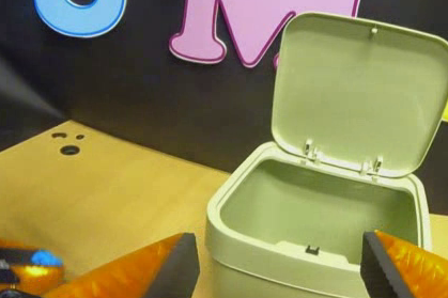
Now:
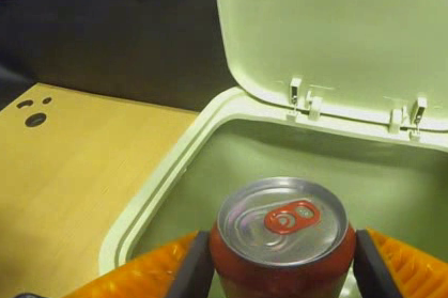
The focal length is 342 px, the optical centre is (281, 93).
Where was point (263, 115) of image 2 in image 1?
[287, 159]
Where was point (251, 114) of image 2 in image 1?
[280, 158]
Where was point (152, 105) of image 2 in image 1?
[176, 158]
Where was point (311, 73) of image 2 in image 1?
[319, 138]
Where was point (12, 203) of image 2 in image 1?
[43, 211]
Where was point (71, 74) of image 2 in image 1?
[107, 118]
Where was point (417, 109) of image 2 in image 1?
[377, 163]
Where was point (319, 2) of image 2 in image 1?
[329, 99]
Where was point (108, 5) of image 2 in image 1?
[163, 71]
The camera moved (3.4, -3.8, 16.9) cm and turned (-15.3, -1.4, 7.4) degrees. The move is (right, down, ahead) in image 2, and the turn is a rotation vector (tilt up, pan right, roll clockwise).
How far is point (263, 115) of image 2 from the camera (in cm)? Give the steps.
Match in image 1: (287, 159)
Lens distortion: too large to triangulate
Depth ≈ 25.2 cm
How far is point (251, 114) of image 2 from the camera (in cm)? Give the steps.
Match in image 1: (280, 158)
Lens distortion: too large to triangulate
Depth ≈ 25.1 cm
